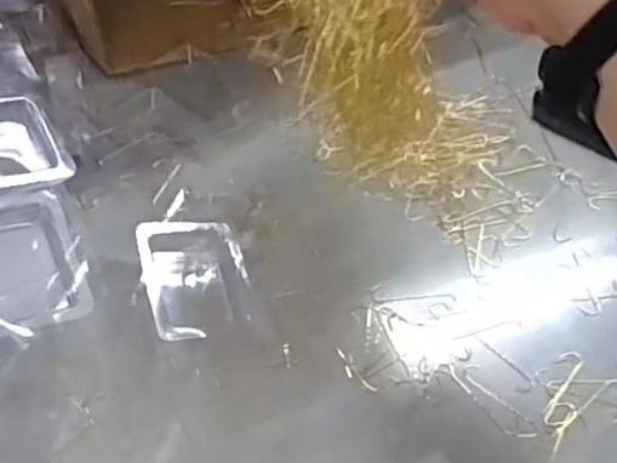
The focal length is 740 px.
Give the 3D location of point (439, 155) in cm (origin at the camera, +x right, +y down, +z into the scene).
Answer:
(11.1, -6.3, 64.8)

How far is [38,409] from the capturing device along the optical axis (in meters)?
0.47

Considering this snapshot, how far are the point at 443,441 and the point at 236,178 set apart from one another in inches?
10.60

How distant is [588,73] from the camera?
37.3 centimetres

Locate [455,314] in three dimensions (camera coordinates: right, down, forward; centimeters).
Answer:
(10.7, 6.2, 54.4)

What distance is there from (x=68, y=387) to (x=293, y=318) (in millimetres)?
164

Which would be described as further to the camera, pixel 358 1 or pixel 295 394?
pixel 295 394

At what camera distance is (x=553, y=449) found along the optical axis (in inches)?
18.93

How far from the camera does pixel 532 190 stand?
2.087ft

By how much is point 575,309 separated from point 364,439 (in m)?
0.20

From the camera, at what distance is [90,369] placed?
1.631 ft

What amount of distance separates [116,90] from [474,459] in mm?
446

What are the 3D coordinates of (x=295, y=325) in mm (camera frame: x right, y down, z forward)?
(-10, 68, 523)

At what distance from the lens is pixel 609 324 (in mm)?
551

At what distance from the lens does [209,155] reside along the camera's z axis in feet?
1.99

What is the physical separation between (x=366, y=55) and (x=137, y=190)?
23.4 cm

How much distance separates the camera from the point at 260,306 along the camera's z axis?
0.53m

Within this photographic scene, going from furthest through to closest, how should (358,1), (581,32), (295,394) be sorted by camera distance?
(295,394)
(358,1)
(581,32)

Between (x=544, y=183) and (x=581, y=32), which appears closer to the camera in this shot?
(x=581, y=32)

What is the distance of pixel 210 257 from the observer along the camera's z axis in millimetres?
528

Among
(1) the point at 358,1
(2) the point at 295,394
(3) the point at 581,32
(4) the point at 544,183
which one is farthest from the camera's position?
(4) the point at 544,183

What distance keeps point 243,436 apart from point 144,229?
160mm

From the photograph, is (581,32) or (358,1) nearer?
(581,32)
